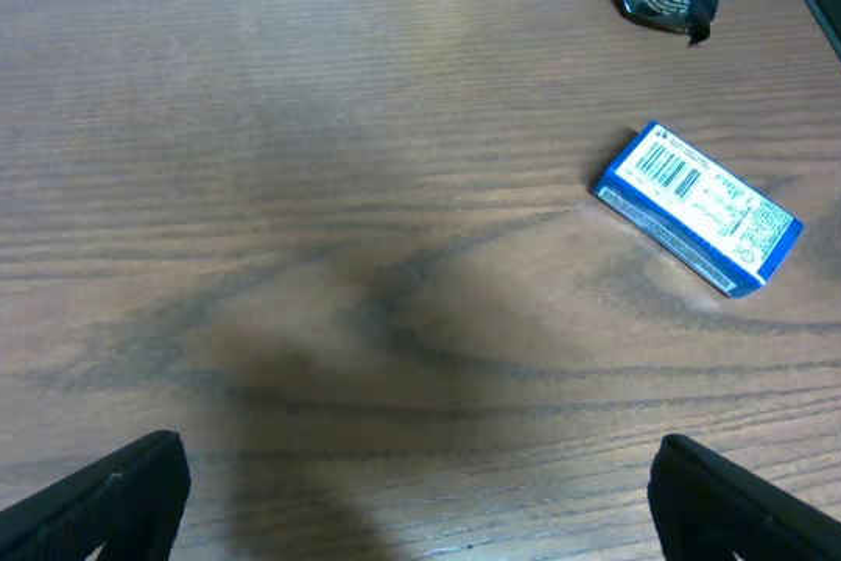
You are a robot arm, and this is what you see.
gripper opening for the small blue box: 4.0 centimeters.
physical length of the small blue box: 7.5 centimeters.
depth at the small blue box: 20.5 centimeters.
